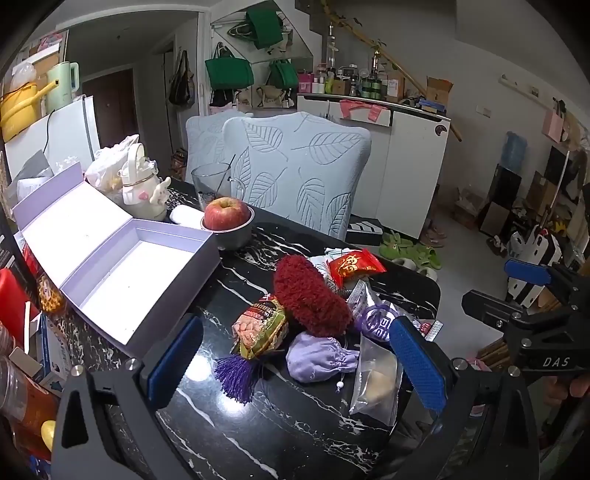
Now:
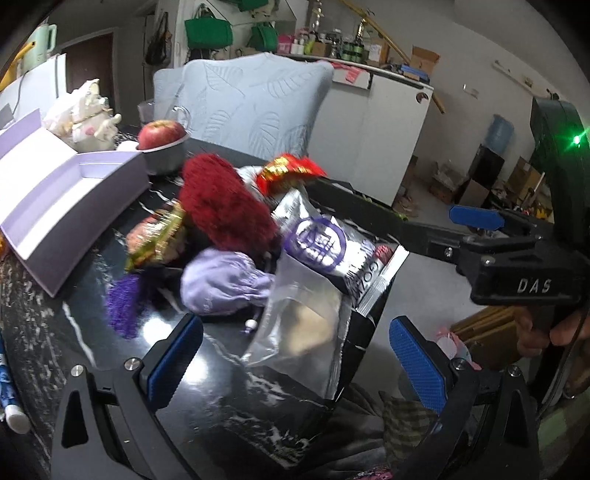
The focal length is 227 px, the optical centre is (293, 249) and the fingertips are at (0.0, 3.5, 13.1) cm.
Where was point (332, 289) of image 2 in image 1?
[393, 356]
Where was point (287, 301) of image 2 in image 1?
[370, 372]
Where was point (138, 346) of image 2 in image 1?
[255, 408]
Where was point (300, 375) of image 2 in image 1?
[375, 414]
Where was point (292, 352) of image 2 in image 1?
[373, 402]
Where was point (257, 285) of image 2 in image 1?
[346, 360]
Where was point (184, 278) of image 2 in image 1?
[289, 358]
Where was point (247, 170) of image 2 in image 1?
[320, 261]
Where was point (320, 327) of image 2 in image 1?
[387, 383]
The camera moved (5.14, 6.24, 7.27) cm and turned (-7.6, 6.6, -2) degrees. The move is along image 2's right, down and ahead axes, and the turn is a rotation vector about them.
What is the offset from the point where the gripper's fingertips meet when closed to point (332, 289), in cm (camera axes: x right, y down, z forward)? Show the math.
In image 1: (393, 356)
Lens distortion: too large to triangulate
Depth by eye ≈ 17.3 cm
Right of the camera = (x − centre x) × depth ÷ focal length = (332 − 293) × 17.3 ÷ 227 = 3.0 cm
Down from the camera = (y − centre y) × depth ÷ focal length = (289 − 249) × 17.3 ÷ 227 = 3.0 cm
Offset = (right, down, depth) − fingertips = (3.0, 3.0, 17.3) − (0.0, 3.5, 13.1) = (3.0, -0.5, 4.2) cm
Between the fingers? no
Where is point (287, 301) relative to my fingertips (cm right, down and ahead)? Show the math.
In image 1: (370, 372)
Lens distortion: too large to triangulate
Depth by eye ≈ 13.8 cm
Right of the camera = (x − centre x) × depth ÷ focal length = (287 − 293) × 13.8 ÷ 227 = -0.4 cm
Down from the camera = (y − centre y) × depth ÷ focal length = (301 − 249) × 13.8 ÷ 227 = 3.2 cm
Offset = (right, down, depth) − fingertips = (-0.4, 3.2, 13.8) − (0.0, 3.5, 13.1) = (-0.4, -0.3, 0.7) cm
Between the fingers? maybe
